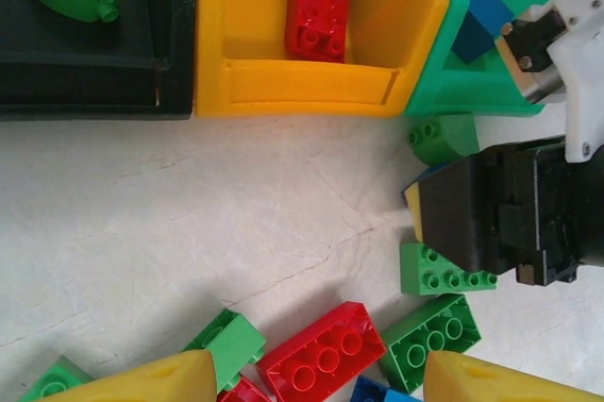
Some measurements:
**If objects were handed over in order from the top of the image to the bottom, which of the long green brick at [428, 273] or the blue lego at [487, 15] would be handed over last?**
the long green brick

**In a top-to-bottom list of what's in the photo, would the blue lego at [487, 15] be placed after the long green brick at [428, 273]?**
no

**Which side edge, left or right, would the blue lego at [487, 15] leave the frame through if it took the shortest horizontal path out?**
right

